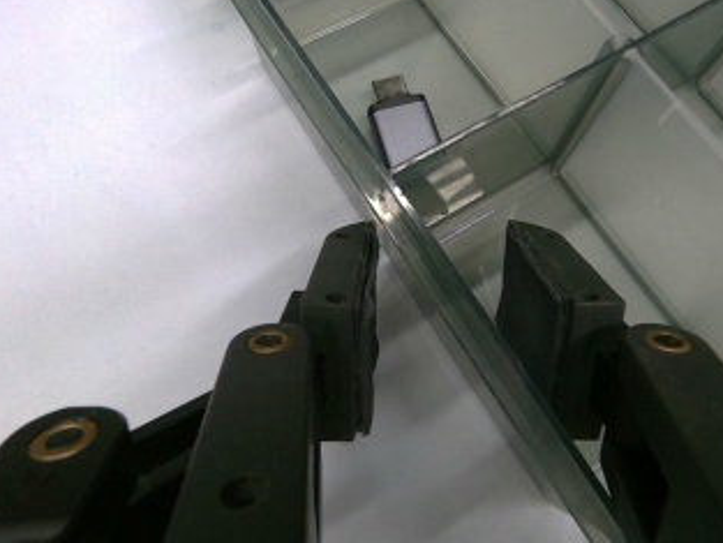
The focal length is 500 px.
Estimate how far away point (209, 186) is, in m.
0.119
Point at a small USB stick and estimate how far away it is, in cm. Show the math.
Position in the image: (400, 114)
Edge pixels: (372, 127), (429, 107)
Span in pixels = √((429 - 372)² + (127 - 107)²) = 60 px
True span ≈ 1.4 cm
Distance from the camera = focal length × true span / span in pixels = 500 × 1.4 / 60 = 11.7 cm
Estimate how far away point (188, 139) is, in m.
0.122
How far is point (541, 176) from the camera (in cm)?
12.2
